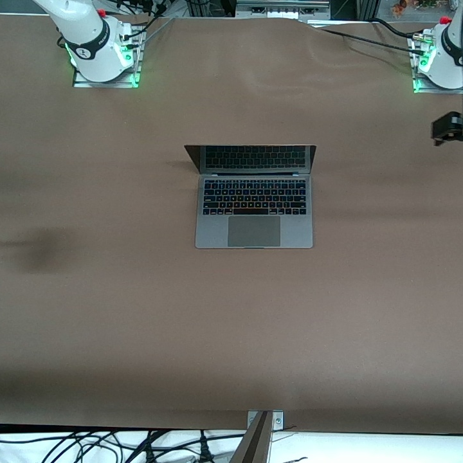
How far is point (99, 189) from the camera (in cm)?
114.5
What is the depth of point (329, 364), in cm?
100.4
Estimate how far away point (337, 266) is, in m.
1.08
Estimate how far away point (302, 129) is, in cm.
120.6
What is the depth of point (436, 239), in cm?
110.2
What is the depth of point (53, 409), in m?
0.97
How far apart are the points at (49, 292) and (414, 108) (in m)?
1.12
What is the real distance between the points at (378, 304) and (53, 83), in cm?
112.8
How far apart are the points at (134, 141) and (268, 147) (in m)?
0.38
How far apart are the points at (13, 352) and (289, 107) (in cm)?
95.8
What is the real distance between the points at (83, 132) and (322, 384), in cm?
94.7
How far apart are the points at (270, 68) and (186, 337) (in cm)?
81.1
